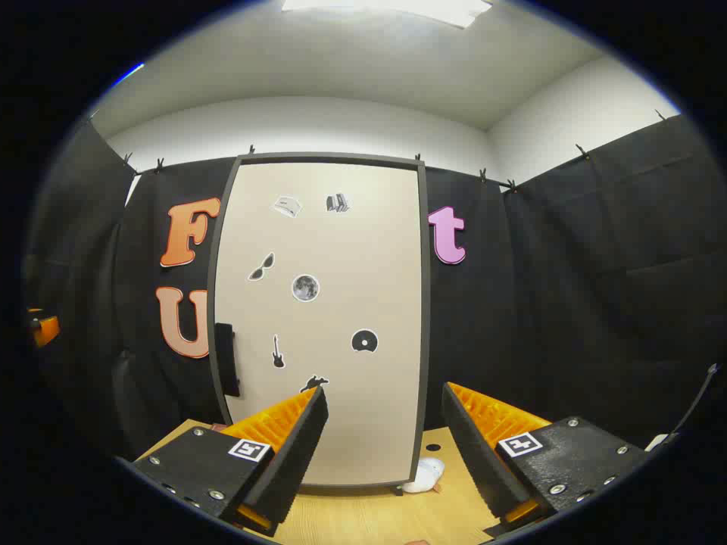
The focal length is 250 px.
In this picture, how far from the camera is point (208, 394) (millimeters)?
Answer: 738mm
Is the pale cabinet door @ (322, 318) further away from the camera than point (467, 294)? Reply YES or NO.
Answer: NO
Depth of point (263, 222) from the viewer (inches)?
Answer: 16.0in
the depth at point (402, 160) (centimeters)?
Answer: 46.1cm
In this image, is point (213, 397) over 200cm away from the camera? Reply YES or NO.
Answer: NO
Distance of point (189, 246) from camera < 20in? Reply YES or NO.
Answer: NO
